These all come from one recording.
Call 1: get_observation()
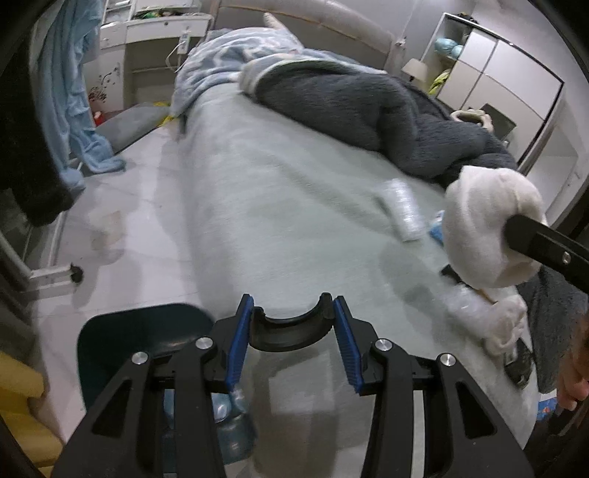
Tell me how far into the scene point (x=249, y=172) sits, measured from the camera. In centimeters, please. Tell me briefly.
Close to 23.5 centimetres.

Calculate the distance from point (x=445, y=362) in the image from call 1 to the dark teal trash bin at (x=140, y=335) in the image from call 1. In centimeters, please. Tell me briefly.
About 30.8 centimetres.

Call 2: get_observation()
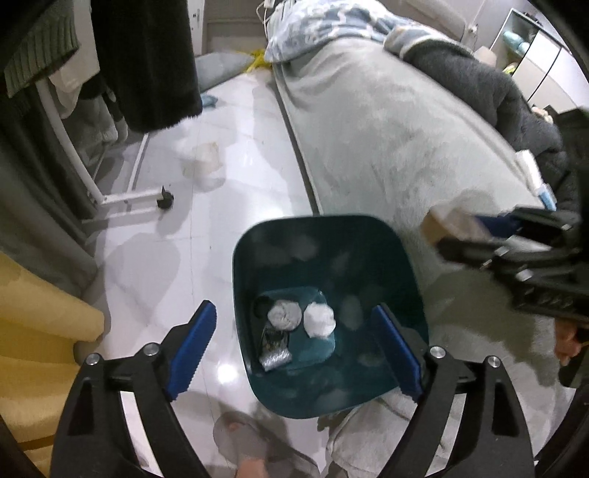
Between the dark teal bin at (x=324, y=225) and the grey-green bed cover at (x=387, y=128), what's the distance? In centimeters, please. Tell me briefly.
I get 17.4 centimetres.

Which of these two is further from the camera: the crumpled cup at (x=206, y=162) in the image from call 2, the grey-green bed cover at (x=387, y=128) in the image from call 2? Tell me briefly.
It's the crumpled cup.

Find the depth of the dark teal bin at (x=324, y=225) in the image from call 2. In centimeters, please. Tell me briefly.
I'd estimate 29.0 centimetres.

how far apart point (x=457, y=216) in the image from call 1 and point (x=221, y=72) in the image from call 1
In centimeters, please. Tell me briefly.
About 60.9 centimetres, straight-line.

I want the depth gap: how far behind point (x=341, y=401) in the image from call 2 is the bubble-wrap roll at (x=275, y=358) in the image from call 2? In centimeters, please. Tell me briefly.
Around 20.9 centimetres, I think.

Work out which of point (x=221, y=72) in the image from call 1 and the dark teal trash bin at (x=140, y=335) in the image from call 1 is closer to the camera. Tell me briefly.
The dark teal trash bin at (x=140, y=335) in the image from call 1 sits closer.

